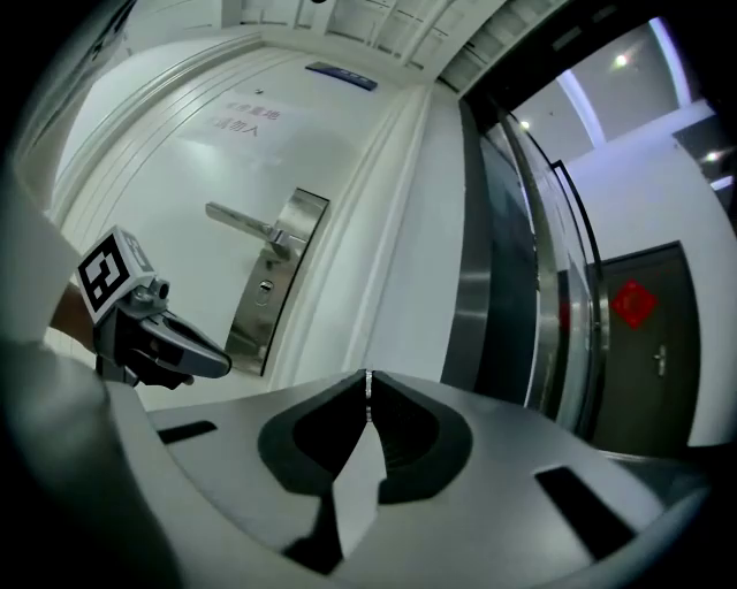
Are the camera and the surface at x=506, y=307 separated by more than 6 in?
Yes
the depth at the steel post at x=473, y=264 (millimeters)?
Roughly 339 mm
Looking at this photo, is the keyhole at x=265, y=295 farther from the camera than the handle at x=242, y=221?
Yes
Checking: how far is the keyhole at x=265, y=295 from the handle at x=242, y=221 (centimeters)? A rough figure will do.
Roughly 11 cm
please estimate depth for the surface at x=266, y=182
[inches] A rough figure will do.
Roughly 11 in
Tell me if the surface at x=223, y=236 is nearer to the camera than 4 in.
No
